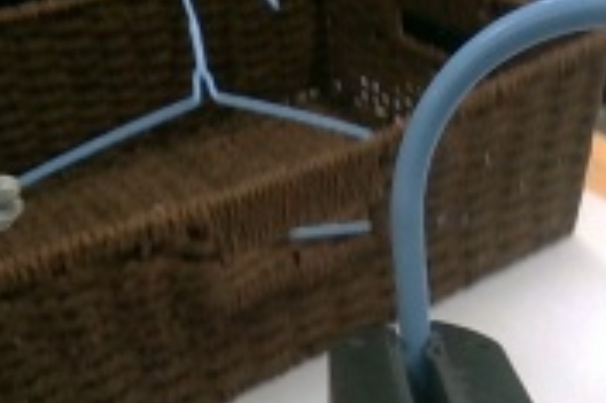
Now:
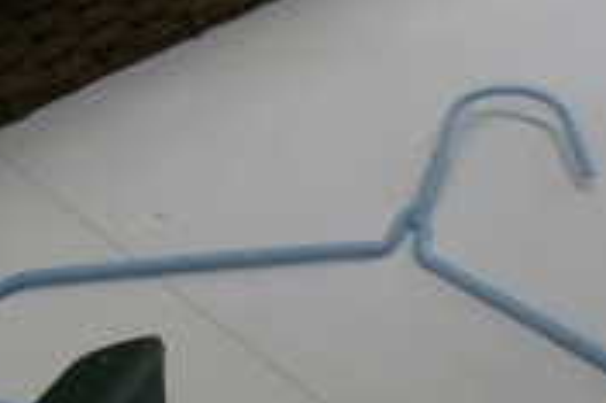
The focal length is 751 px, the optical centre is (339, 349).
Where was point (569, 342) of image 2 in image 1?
out of view
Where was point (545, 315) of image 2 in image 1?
out of view
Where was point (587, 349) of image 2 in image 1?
out of view
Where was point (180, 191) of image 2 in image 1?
out of view
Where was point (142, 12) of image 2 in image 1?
[352, 309]
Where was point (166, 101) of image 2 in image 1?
out of view
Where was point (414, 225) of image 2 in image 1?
out of view
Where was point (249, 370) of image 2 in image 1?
out of view
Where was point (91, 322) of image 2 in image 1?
out of view
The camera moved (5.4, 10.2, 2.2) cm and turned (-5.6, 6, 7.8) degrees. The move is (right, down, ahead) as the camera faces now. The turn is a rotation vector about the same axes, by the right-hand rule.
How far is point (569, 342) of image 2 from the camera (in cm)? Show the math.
Same point in image 1: out of view, so can't triangulate
Depth ~ 22.6 cm
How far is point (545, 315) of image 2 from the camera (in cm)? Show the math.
Same point in image 1: out of view, so can't triangulate
Depth ~ 23.6 cm
